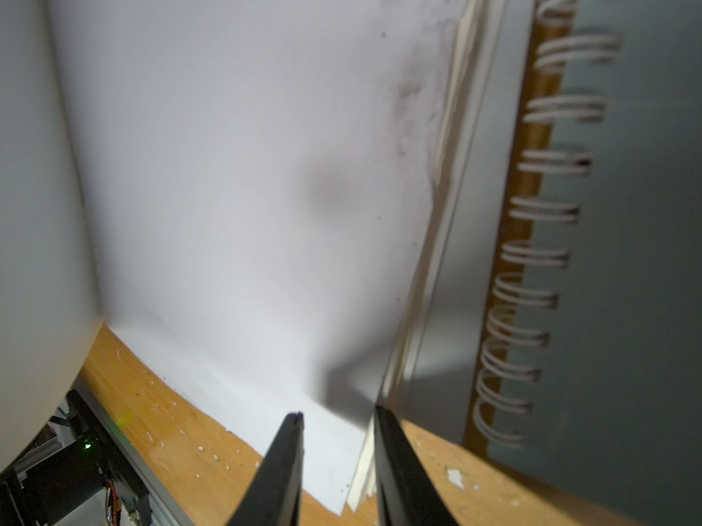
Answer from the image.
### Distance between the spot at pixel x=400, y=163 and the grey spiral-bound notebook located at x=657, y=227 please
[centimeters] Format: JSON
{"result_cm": 4.7}

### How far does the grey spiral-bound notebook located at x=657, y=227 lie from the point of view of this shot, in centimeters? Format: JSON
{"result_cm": 5.5}

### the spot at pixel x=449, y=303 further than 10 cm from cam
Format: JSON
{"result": false}

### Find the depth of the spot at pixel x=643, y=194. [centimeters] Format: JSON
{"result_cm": 5.5}

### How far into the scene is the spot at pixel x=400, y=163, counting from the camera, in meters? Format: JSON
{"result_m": 0.069}

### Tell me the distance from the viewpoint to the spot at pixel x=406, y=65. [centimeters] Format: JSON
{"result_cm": 6.2}

